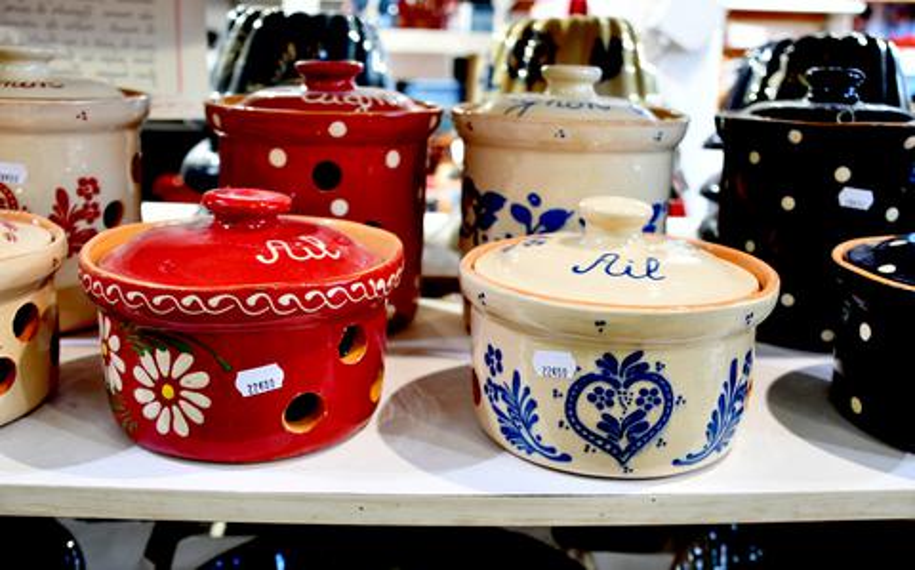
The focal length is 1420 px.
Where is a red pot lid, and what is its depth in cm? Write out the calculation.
Position in the image: (241, 246)
Endpoints: (100, 260), (372, 252)
Apparent size = √((372 − 100)² + (260 − 252)²) = 272 px
Real size ≈ 14.3 cm
Depth = focal length × real size ÷ apparent size = 1420 × 14.3 ÷ 272 = 74.7 cm
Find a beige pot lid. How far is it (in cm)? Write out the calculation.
Position in the image: (616, 264)
Endpoints: (483, 254), (755, 277)
Apparent size = √((755 − 483)² + (277 − 254)²) = 273 px
Real size ≈ 14.6 cm
Depth = focal length × real size ÷ apparent size = 1420 × 14.6 ÷ 273 = 75.9 cm
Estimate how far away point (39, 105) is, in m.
0.84
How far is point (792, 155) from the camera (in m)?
0.87
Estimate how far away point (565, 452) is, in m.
0.74
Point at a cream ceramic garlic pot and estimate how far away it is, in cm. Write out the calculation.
Position in the image: (614, 346)
Endpoints: (473, 338), (752, 349)
Apparent size = √((752 − 473)² + (349 − 338)²) = 279 px
Real size ≈ 14.3 cm
Depth = focal length × real size ÷ apparent size = 1420 × 14.3 ÷ 279 = 72.8 cm
